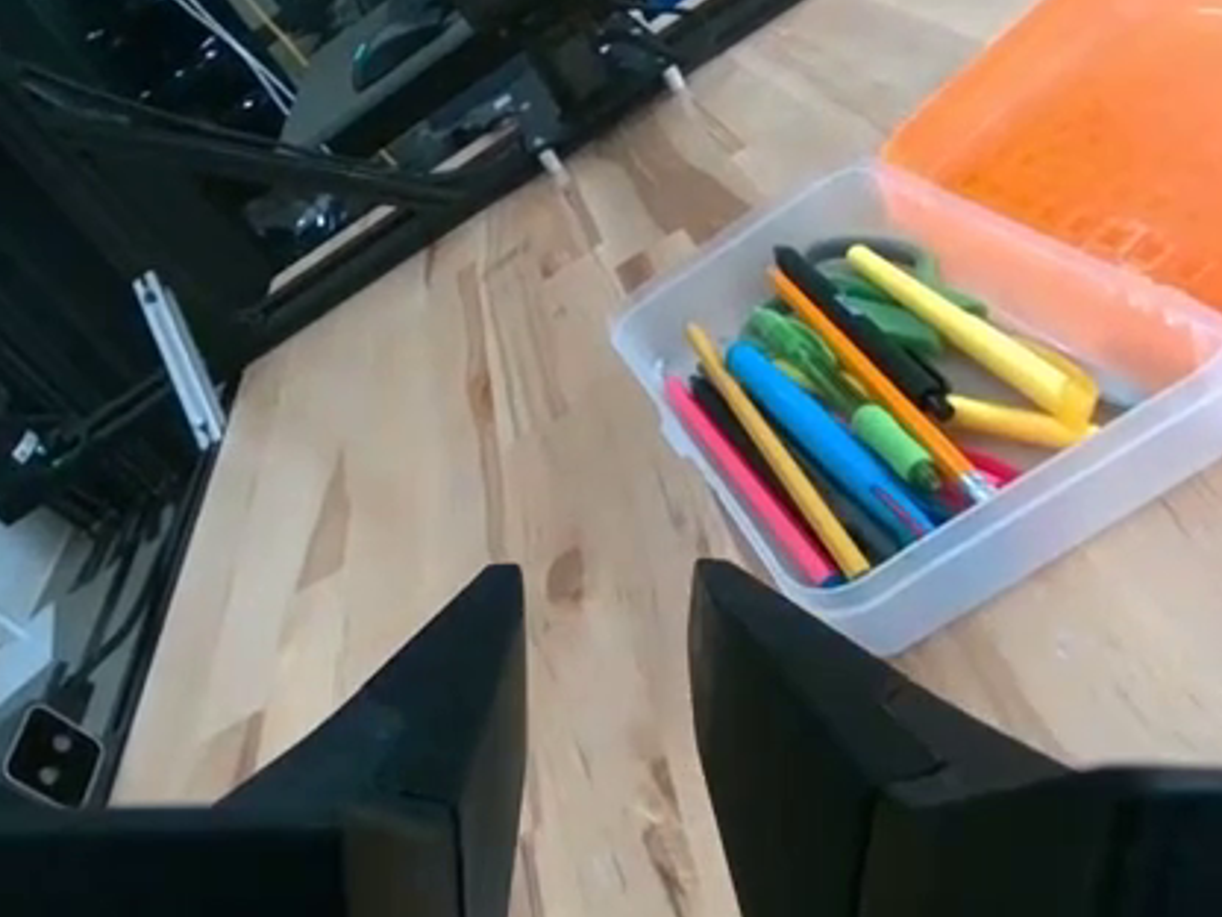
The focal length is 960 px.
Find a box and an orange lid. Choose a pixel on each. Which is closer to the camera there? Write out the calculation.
Box: at (1150, 342), depth: about 26.7 cm
Orange lid: at (1188, 121), depth: about 34.2 cm
Compare the depths: 26.7 < 34.2
Closer to the camera: box
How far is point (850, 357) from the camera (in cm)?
33.5
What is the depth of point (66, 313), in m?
2.97
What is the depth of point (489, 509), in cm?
44.0
